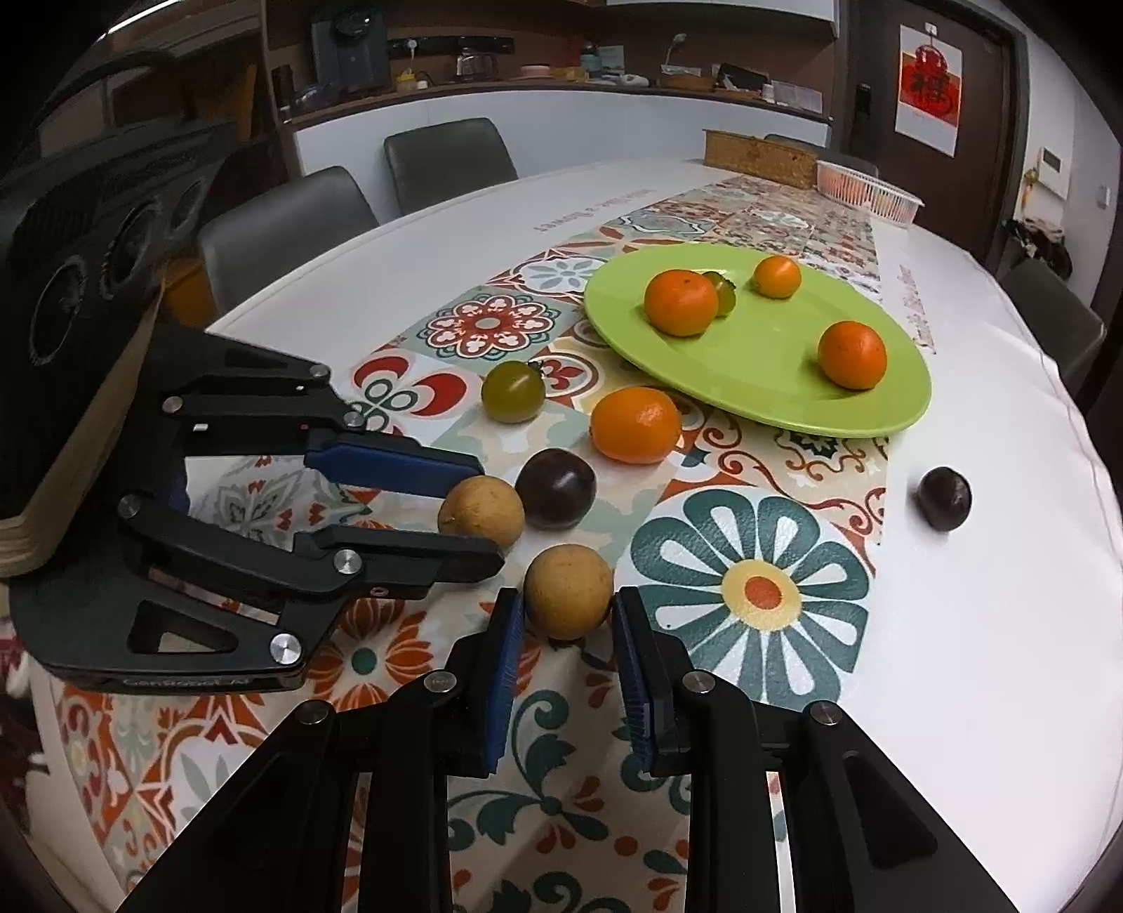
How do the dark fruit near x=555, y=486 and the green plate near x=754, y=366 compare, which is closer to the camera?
The dark fruit

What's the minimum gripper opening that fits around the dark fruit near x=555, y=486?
26 mm

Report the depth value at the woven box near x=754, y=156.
693 mm

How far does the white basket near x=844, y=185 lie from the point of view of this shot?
592 mm

